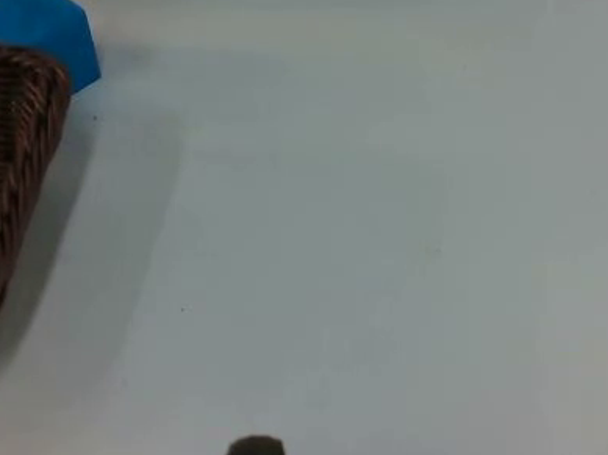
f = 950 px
Depth of the spot at x=111, y=447 from the viewer? No need to be exact.
about 17 inches
How far off is the spot at x=496, y=440 from whoever took this picture? No need to be exact.
about 17 inches
In three-dimensional space, how far apart are the spot at x=496, y=440 and the spot at x=510, y=291? No need to be exact.
about 3 inches
Between the spot at x=178, y=111 and the spot at x=569, y=383, which is at greater depth?
the spot at x=178, y=111
Distance from the spot at x=569, y=383 to the spot at x=366, y=116? No need to be exact.
about 8 inches
What's the z-distance of the spot at x=489, y=135 from the camera? No need to be exact.
about 22 inches
How far from the camera would you say the spot at x=510, y=291 is? No need to be exact.
about 19 inches
